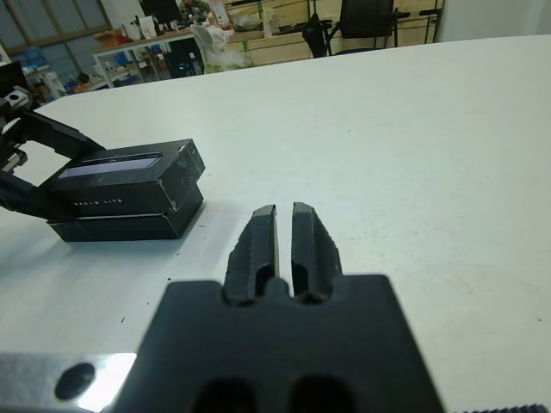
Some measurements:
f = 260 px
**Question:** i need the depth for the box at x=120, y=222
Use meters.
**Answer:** I'd estimate 0.173 m.

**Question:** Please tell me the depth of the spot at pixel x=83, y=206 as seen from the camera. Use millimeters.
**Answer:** I'd say 171 mm.

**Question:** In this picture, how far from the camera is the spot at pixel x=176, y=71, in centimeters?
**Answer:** It's roughly 324.3 cm from the lens.

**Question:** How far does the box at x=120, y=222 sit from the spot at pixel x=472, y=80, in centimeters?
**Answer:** Roughly 42.9 cm in a straight line.

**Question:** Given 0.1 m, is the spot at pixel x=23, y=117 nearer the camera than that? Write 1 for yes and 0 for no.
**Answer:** 0

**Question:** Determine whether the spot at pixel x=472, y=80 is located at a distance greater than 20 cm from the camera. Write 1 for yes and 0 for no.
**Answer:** 1

